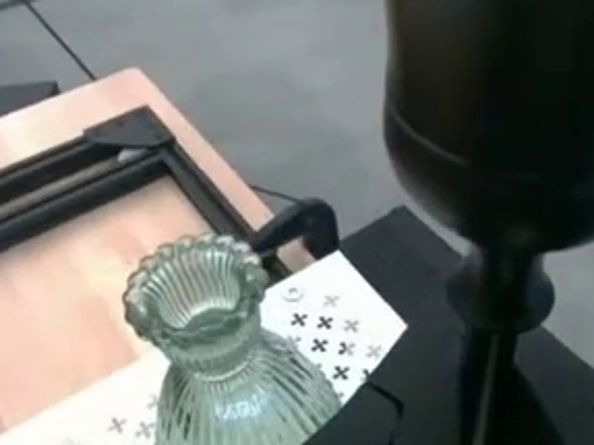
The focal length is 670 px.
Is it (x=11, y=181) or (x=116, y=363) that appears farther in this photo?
(x=11, y=181)

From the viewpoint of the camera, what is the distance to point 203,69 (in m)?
2.263

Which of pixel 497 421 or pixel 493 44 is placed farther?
pixel 497 421

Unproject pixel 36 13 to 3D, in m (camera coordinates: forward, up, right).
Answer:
(2.621, 0.762, -0.932)

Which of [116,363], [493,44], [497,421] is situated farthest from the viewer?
[116,363]

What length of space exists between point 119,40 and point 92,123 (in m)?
1.900

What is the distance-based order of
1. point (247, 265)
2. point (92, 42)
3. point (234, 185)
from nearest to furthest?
point (247, 265) → point (234, 185) → point (92, 42)

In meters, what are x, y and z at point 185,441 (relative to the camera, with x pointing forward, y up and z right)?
(0.228, -0.071, -0.035)

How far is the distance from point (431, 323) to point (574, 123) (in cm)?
3.9

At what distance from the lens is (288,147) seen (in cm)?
193.9

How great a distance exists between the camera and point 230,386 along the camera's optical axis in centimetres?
21.4

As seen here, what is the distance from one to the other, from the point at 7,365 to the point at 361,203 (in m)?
1.322

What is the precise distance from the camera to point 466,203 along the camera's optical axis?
2.78 inches

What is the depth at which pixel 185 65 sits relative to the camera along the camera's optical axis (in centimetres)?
229.3

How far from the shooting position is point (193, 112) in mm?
2097

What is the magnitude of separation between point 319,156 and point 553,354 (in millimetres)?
1829

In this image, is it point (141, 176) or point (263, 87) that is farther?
point (263, 87)

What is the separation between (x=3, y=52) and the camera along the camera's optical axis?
244.2 centimetres

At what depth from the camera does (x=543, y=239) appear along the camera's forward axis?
7.0 cm

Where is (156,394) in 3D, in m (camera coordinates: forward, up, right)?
(0.276, -0.067, -0.053)

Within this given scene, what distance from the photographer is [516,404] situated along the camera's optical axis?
72 millimetres

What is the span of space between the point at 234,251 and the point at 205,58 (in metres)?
2.191
